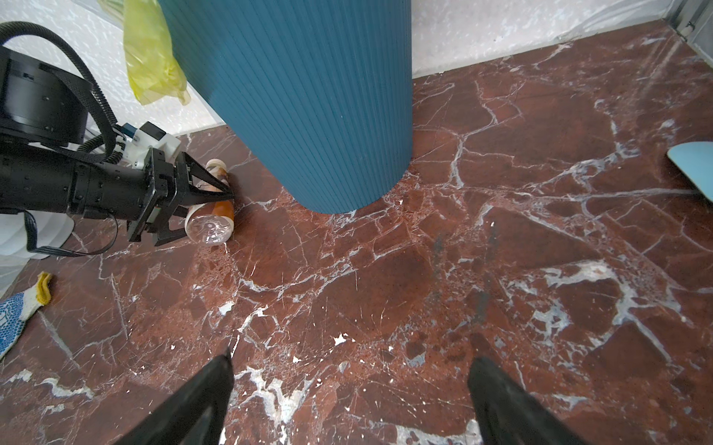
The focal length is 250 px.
> Depth estimate for point column 138, row 249, please.
It's 427mm away.
> What is the distance between the camera and point column 603, row 79?
About 312mm.
> For the log: distance between the marble floor at column 501, row 231 and point column 138, row 249?
Close to 543mm.
> Compute the norm of the vector from point column 321, row 270 to point column 603, row 79.
414mm or so.
> distance camera the marble floor at column 501, row 231
It's roughly 259mm from the lens.
> Camera distance of point column 204, row 269?
Roughly 359mm from the viewpoint.
> 90mm: is point column 607, row 335 farther than that from the camera?
yes
